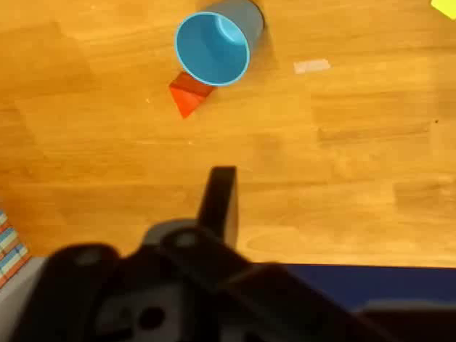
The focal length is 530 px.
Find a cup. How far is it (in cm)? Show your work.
Location: (218, 33)
Edge pixels: (181, 22), (251, 51)
Span in the image = √((251 - 181)² + (51 - 22)²) = 76 px
True span ≈ 7.9 cm
Depth = focal length × true span / span in the image = 530 × 7.9 / 76 = 55.1 cm
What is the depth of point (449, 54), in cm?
53.6
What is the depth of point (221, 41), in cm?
58.5
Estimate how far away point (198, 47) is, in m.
0.566
